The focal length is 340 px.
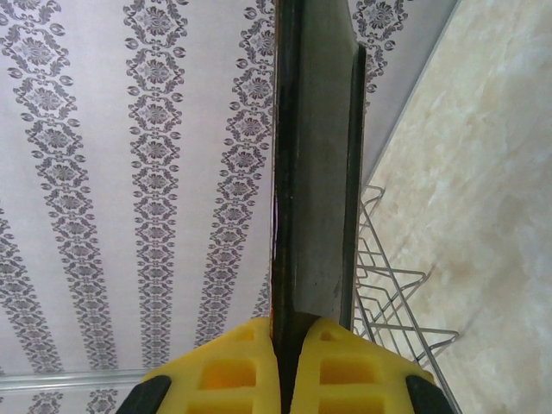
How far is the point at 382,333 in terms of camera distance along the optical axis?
19.32 inches

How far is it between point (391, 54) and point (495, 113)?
179 millimetres

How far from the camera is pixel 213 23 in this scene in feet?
1.320

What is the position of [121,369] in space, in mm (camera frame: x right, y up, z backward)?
(-444, -455, -962)

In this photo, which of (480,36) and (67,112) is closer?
(480,36)

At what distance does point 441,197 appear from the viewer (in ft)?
1.300

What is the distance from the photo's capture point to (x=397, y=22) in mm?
428

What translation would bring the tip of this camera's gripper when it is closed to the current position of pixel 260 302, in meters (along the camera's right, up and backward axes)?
(-0.038, -0.187, -0.729)

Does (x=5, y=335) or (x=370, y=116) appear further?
(x=5, y=335)

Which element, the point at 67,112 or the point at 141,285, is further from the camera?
the point at 141,285

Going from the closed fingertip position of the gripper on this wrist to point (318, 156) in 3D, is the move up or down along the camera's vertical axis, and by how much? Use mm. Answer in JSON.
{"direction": "up", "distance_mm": 49}

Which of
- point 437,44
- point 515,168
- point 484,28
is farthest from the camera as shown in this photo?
point 437,44

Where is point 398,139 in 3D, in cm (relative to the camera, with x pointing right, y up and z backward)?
(17.5, 10.3, -48.7)

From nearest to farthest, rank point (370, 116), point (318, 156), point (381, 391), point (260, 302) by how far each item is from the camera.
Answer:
1. point (381, 391)
2. point (318, 156)
3. point (370, 116)
4. point (260, 302)

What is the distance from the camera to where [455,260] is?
36.9cm

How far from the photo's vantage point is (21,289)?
0.675m

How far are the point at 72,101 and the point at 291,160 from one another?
0.476 m

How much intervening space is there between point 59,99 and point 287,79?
478 millimetres

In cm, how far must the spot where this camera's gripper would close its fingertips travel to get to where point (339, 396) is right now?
3.7

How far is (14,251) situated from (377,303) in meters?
0.635

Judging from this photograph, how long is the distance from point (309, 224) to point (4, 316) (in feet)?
2.973

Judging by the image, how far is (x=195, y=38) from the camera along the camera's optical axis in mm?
411

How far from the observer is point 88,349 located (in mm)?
868

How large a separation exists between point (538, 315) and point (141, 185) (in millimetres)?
528

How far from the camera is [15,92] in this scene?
0.424 meters

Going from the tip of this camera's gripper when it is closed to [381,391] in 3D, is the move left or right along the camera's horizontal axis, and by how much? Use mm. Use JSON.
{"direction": "right", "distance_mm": 18}

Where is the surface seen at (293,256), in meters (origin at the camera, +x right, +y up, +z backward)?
(0.004, -0.010, -0.077)
